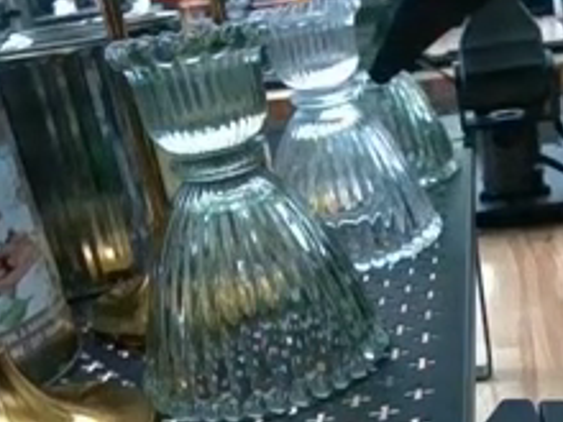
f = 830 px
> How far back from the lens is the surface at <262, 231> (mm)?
224mm
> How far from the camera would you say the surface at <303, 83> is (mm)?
319mm
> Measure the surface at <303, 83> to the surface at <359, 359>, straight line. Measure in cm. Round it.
13cm
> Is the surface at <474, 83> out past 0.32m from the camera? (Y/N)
Y
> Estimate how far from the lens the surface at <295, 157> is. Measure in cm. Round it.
32cm
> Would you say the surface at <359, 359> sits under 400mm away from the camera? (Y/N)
Y
